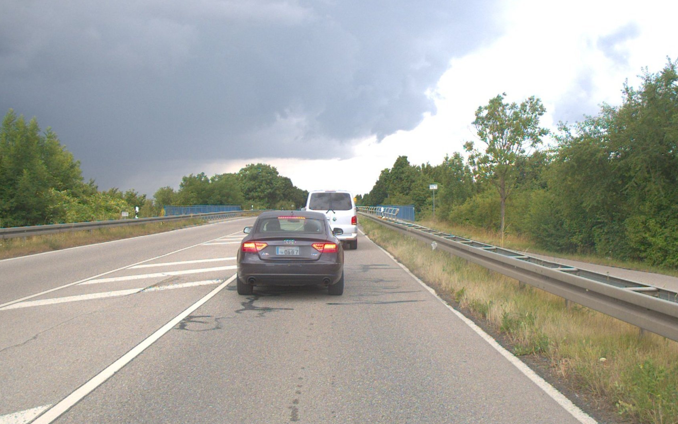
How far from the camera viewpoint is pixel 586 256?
717 inches

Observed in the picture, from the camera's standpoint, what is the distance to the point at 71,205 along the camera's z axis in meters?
29.1

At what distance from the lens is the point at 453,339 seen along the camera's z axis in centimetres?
739

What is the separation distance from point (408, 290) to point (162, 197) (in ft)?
216

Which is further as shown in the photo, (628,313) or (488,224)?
(488,224)

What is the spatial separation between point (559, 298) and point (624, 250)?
1109 centimetres

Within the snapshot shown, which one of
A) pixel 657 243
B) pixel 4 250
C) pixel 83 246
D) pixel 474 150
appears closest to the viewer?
pixel 657 243

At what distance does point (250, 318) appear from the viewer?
28.9 ft

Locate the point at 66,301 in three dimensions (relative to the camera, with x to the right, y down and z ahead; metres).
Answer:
(-4.30, 1.34, 10.21)

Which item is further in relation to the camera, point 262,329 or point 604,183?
point 604,183

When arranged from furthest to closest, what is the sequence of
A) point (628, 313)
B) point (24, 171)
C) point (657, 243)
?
point (24, 171)
point (657, 243)
point (628, 313)

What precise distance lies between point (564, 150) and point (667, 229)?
11.2ft

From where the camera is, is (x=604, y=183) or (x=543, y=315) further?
(x=604, y=183)

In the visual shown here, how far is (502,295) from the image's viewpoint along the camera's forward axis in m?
9.36

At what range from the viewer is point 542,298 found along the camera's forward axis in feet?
28.9

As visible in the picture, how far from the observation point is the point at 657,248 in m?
16.6

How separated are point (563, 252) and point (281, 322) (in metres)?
15.2

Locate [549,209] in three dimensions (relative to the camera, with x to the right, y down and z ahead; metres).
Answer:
(7.02, -0.08, 21.37)

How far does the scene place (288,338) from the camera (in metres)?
7.43

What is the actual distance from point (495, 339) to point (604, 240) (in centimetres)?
1304

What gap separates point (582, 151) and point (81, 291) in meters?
13.7

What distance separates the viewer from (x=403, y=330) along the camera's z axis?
800 cm

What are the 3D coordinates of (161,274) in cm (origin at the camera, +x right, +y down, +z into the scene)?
(-386, 131, 1409)
